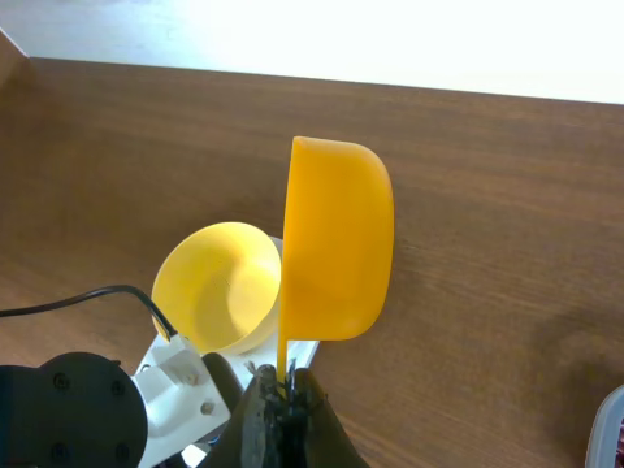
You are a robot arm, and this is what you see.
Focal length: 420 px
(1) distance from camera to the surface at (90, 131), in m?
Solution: It's roughly 0.673 m from the lens.
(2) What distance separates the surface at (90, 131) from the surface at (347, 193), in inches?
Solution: The distance is about 27.6 in.
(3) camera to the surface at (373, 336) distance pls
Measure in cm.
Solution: The surface at (373, 336) sits about 38.0 cm away.
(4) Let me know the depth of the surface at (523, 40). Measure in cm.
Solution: The depth is 42.8 cm.
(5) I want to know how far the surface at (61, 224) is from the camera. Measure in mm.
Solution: 571 mm from the camera.
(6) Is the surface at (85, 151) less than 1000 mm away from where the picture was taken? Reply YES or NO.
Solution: YES
